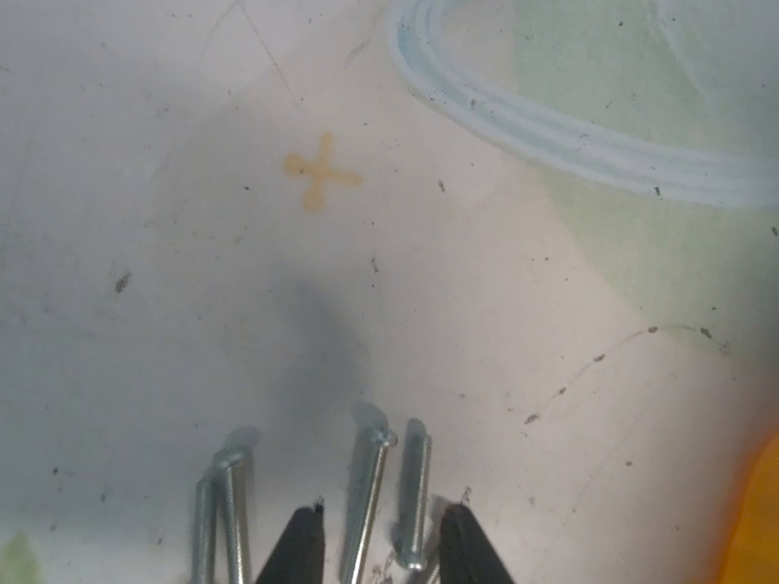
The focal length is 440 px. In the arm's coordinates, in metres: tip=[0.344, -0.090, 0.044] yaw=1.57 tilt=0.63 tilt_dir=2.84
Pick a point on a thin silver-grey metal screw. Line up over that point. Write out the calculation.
Thin silver-grey metal screw: at (379, 438)
Going straight down, the gripper lands at: (357, 464)
Offset right in the picture ≈ 0.006 m
Offset up in the picture ≈ 0.007 m
Picture right, in the arm's axes = (cos(yaw), sin(yaw)) = (cos(1.57), sin(1.57)) = (0.001, 1.000)
Picture up, in the arm's axes = (-sin(yaw), cos(yaw)) = (-1.000, 0.001)
Move = offset right * picture right + offset up * picture up = 0.006 * (0.001, 1.000) + 0.007 * (-1.000, 0.001) = (-0.007, 0.006) m
Goal = tip + move = (0.344, -0.090) + (-0.007, 0.006) = (0.337, -0.084) m
Distance to move = sqrt((-0.007)^2 + 0.006^2) = 0.009 m
Lined up to begin with (within 0.02 m)? 0.009 < 0.02, so yes
